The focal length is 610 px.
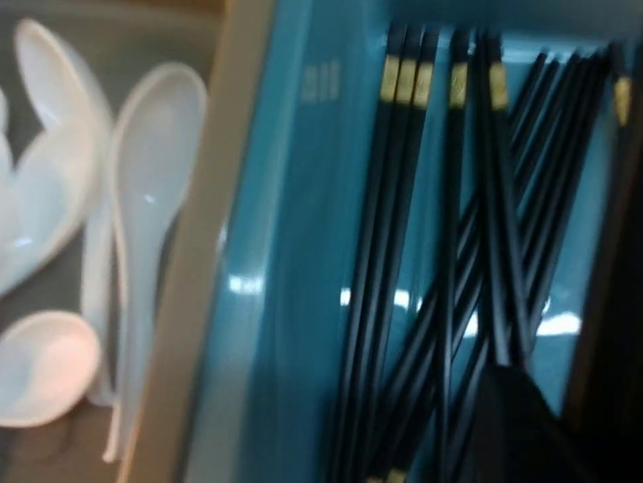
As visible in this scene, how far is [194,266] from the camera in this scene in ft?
0.488

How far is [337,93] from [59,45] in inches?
4.54

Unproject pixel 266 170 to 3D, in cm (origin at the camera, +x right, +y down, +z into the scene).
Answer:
(-1.4, -1.8, 15.5)

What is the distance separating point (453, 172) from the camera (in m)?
0.240

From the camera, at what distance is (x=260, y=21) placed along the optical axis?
0.158m

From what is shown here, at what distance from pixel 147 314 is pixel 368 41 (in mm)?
138

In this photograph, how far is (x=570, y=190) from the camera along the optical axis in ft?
0.774

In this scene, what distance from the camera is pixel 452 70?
248 millimetres

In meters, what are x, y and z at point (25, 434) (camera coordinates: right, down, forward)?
(-0.113, 0.074, 0.233)

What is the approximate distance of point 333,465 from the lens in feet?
0.721

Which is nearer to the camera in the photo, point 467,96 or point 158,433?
point 158,433

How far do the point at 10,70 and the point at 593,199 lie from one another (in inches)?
9.62

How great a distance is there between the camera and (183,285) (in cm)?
14.8

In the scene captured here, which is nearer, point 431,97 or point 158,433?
point 158,433

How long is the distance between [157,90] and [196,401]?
0.439ft

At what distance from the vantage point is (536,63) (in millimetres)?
248

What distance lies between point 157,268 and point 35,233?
0.155ft

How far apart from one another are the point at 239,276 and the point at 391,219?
3.98 inches

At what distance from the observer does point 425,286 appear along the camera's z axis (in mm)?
236

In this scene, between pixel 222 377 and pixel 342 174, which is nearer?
pixel 222 377

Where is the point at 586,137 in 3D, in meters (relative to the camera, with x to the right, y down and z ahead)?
(0.104, -0.041, 0.240)
